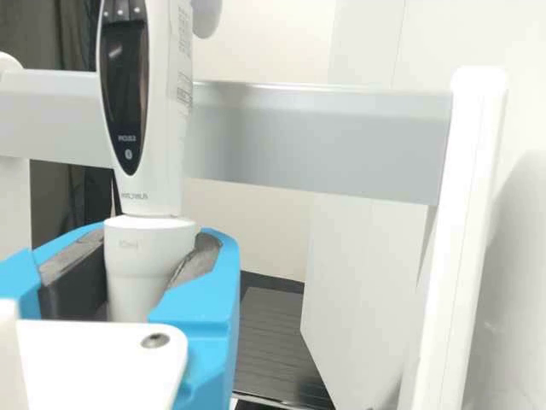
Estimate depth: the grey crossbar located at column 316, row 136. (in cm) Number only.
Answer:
17.8
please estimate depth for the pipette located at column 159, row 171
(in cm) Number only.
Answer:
10.9
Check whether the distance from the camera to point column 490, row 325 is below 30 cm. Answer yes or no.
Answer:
yes
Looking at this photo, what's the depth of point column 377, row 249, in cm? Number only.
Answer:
32.0
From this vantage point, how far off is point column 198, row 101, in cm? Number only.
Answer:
19.0
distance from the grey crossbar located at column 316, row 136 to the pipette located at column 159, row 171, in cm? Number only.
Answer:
9.1
